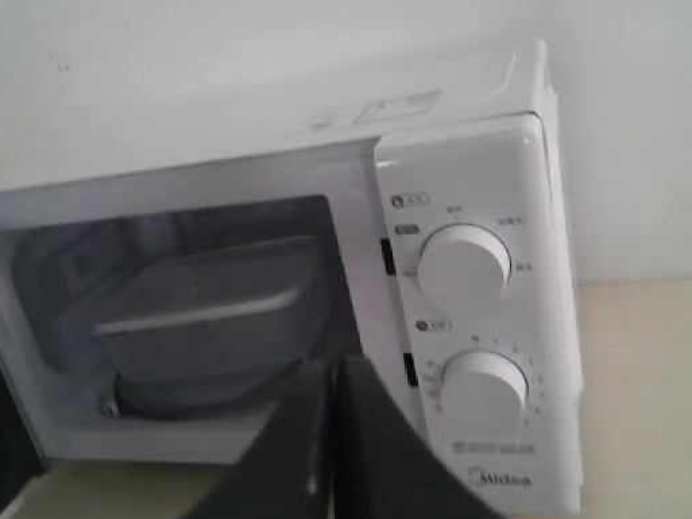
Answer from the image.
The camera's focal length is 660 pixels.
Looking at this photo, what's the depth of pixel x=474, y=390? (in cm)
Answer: 36.0
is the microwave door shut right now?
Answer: No, it's open, you can see straight into the cavity.
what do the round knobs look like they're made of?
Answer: white plastic
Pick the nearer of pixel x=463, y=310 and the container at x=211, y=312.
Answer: pixel x=463, y=310
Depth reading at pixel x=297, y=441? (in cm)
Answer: 8.8
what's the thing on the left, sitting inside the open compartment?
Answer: a lidded container
